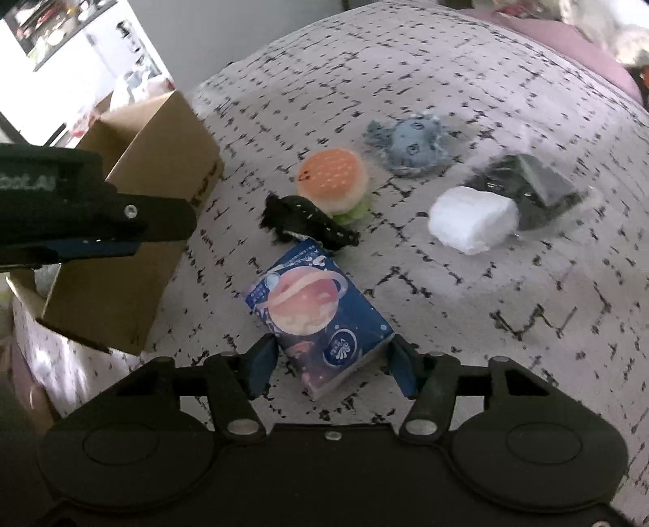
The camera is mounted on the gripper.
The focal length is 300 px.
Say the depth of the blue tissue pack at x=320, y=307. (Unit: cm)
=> 13cm.
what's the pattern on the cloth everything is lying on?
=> It has dark, irregular flecks scattered over a pale background.
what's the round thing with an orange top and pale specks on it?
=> A toy burger
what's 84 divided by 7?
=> 84 divided by 7 is 12.
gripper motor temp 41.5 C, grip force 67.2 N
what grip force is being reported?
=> The grip force reading is 67.2 N.
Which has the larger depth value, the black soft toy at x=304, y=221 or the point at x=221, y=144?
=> The farther one is the point at x=221, y=144.
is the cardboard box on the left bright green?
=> No, the cardboard box is brown.
